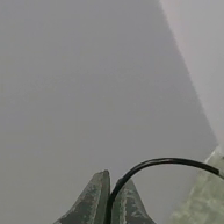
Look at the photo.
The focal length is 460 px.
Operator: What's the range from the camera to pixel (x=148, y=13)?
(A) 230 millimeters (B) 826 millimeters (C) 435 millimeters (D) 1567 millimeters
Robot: (B) 826 millimeters
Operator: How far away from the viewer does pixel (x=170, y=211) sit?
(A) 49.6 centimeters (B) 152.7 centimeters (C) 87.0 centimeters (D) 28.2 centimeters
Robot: (C) 87.0 centimeters
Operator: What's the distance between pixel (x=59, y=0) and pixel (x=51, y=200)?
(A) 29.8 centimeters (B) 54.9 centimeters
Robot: (A) 29.8 centimeters
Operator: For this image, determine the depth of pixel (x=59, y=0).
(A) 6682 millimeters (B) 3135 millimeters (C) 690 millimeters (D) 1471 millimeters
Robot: (C) 690 millimeters
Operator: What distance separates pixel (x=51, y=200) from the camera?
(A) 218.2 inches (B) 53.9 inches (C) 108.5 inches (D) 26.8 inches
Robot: (D) 26.8 inches
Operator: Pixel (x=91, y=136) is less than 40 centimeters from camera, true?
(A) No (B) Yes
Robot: (A) No
